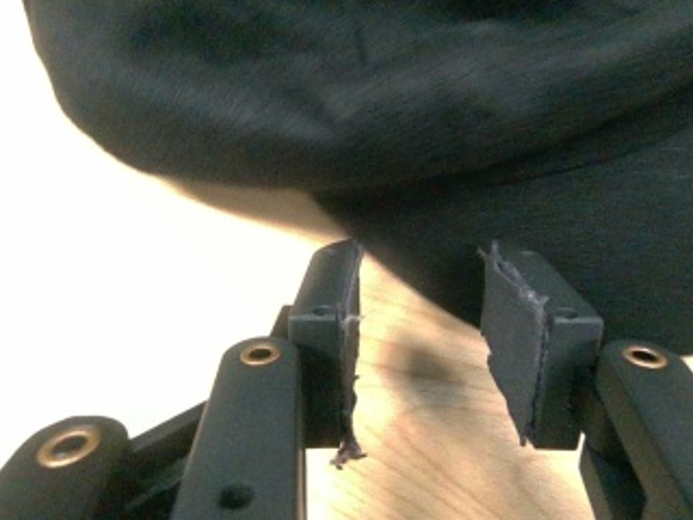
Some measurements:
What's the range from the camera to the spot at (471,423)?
12.2 centimeters
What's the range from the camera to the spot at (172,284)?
15.0 centimeters
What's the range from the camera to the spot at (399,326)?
13.7 centimeters
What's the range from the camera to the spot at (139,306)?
14.7 centimeters
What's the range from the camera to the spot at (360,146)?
12.4 centimeters
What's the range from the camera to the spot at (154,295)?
14.8 centimeters
